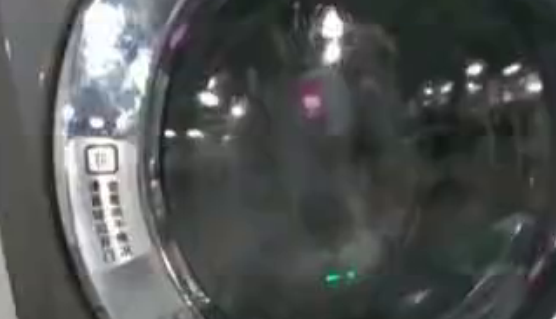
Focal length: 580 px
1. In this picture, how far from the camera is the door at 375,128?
It's 0.586 m away.
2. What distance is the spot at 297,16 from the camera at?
Looks like 0.550 m.
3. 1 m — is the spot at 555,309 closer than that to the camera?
Yes
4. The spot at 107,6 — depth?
I'd estimate 0.467 m.
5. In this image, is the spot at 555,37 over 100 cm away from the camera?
No
